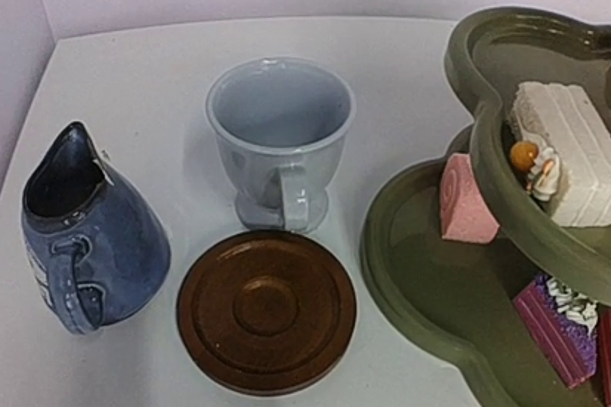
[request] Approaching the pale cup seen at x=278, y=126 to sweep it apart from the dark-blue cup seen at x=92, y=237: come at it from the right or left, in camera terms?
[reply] Left
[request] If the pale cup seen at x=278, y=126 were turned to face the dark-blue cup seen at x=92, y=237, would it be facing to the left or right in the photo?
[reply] Left
